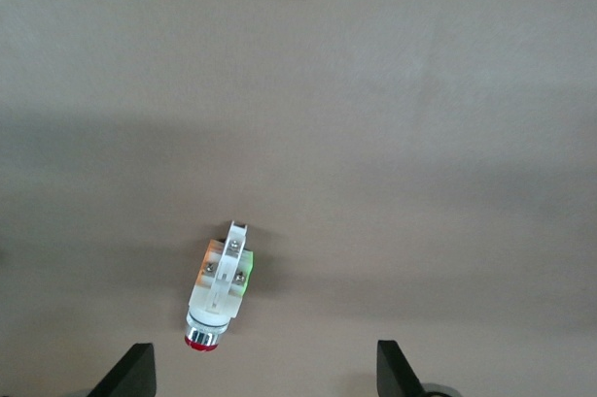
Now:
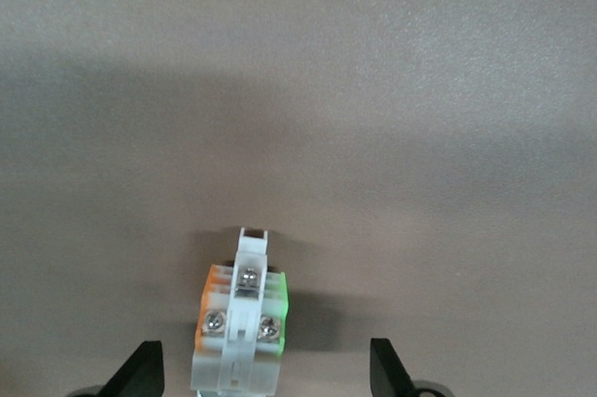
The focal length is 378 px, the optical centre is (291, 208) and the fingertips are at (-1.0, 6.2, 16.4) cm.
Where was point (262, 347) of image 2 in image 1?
[234, 287]
